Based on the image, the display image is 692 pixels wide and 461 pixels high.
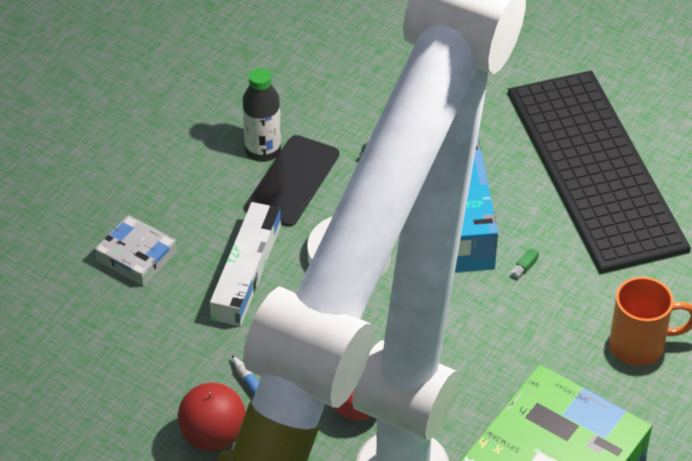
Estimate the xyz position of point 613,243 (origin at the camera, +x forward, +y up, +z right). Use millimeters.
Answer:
(2655, -18, 358)

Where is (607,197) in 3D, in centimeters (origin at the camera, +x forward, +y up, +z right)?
(271.0, 4.5, 35.7)

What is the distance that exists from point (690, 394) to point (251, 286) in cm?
58.2

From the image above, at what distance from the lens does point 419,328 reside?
2183 mm

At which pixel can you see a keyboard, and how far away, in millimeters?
(598, 172), 2743 millimeters

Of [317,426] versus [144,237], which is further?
[144,237]

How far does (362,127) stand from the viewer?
2.823 m

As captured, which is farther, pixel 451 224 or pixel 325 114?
pixel 325 114

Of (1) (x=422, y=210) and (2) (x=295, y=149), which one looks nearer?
(1) (x=422, y=210)

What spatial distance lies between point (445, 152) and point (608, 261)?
26.14 inches

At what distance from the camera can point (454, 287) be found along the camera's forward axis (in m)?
2.626

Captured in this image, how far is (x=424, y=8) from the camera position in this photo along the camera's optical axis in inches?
76.48

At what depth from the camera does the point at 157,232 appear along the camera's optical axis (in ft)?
8.708

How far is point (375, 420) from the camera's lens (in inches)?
97.72

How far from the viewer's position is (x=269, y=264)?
2.652 metres

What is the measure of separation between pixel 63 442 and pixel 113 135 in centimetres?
53.2

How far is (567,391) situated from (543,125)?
0.504m

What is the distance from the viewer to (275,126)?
273.7 cm
